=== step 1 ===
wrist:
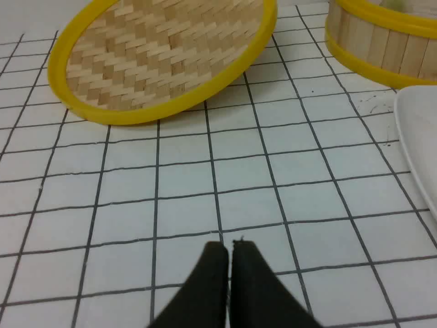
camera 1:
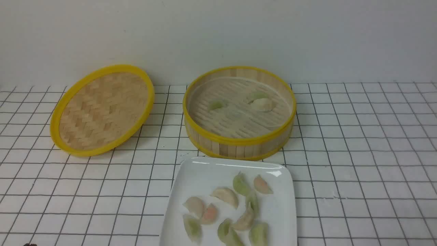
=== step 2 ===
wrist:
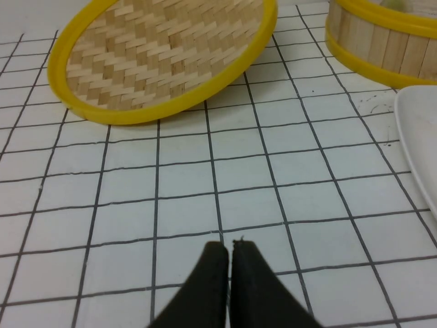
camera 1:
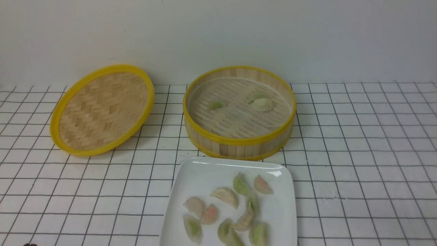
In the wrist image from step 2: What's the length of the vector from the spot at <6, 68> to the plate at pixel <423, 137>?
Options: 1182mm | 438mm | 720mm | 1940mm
438mm
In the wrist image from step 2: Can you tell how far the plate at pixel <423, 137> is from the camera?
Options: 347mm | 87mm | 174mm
347mm
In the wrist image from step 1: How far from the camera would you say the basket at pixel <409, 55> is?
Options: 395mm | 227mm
395mm
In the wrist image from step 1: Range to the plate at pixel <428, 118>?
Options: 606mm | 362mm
362mm
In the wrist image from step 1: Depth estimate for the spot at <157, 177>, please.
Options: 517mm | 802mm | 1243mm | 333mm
333mm
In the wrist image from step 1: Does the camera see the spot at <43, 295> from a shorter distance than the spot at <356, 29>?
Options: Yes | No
Yes
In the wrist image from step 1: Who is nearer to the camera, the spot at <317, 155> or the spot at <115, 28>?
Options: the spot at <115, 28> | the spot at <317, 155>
the spot at <317, 155>
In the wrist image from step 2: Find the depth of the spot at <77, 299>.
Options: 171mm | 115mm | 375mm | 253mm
253mm
